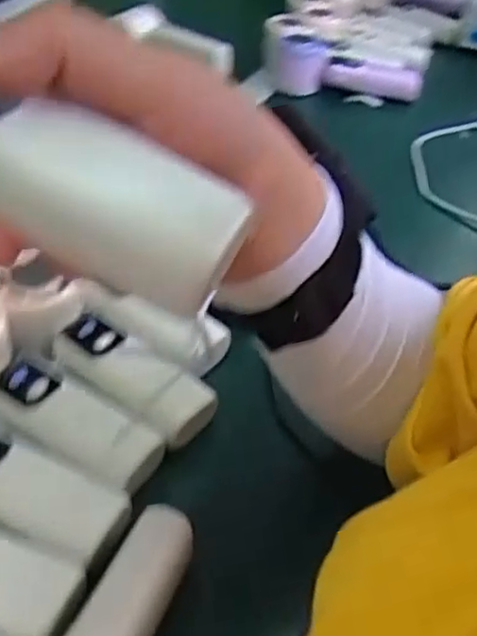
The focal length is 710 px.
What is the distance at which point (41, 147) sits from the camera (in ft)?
0.614

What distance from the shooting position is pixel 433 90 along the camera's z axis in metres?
0.808

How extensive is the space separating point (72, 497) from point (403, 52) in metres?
0.683

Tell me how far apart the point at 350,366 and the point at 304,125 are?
54.1cm

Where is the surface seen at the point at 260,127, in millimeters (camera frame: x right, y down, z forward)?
(7, -65, 240)

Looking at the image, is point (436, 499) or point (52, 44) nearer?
point (52, 44)

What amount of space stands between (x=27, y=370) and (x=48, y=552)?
0.371 ft

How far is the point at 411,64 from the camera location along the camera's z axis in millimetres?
810

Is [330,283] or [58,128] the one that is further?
[330,283]

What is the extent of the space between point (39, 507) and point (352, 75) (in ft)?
1.999

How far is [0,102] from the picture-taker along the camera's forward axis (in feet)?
0.604

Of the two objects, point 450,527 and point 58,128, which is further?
point 450,527

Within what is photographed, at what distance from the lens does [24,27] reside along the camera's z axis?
180 millimetres

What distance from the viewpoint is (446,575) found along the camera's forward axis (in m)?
0.236

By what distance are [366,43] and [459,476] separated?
2.326 feet

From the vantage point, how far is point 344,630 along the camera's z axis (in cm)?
25.1

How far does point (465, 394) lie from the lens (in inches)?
11.83

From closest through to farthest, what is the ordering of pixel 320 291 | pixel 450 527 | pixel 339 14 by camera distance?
pixel 450 527 → pixel 320 291 → pixel 339 14

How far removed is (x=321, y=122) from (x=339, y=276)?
55.0 centimetres

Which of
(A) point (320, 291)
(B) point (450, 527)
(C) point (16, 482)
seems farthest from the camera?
(C) point (16, 482)

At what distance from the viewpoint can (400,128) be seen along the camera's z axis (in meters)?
0.804

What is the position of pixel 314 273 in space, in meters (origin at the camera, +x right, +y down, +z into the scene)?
(0.029, -0.017, 0.272)

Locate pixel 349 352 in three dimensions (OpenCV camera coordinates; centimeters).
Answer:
(4.7, 1.5, 30.2)
